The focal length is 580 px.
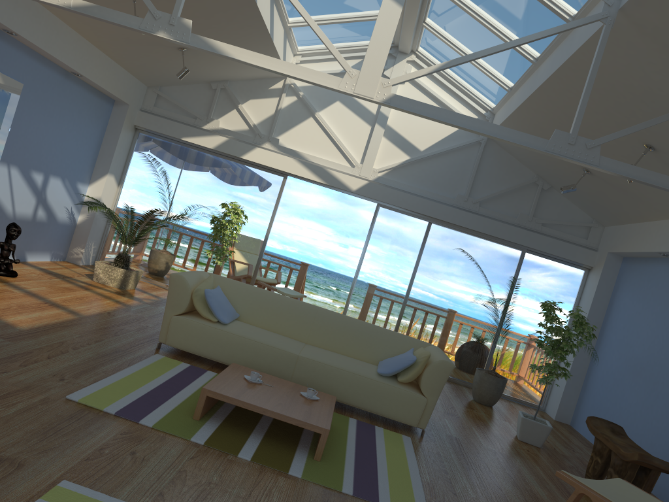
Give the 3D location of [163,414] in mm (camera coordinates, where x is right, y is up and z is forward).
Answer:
(-996, -955, 3379)

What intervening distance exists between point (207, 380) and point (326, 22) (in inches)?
177

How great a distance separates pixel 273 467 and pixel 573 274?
228 inches

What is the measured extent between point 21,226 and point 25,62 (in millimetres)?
1803

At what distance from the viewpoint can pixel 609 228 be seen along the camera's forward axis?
7.43m

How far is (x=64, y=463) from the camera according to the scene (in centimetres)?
252

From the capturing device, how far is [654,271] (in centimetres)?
635

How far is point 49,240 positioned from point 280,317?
355 cm

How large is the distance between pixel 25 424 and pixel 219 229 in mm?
4573

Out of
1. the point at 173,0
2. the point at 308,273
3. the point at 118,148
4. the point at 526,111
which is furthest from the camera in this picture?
the point at 308,273

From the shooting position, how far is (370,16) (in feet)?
22.2

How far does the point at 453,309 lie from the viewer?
770cm

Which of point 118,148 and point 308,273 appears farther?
point 308,273

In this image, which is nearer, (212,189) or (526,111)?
(526,111)

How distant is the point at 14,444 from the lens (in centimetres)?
254

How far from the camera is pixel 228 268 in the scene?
791cm

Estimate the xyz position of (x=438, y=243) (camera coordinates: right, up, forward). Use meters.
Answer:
(1.39, 0.10, 7.72)

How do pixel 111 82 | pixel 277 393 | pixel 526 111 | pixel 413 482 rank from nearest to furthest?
1. pixel 413 482
2. pixel 277 393
3. pixel 526 111
4. pixel 111 82

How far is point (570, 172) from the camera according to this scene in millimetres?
6747

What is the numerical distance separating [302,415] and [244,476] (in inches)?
25.9

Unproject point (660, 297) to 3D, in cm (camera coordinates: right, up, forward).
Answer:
(341, -49, 607)

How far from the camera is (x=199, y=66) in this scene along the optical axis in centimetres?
726

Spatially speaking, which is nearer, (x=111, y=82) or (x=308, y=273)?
(x=111, y=82)
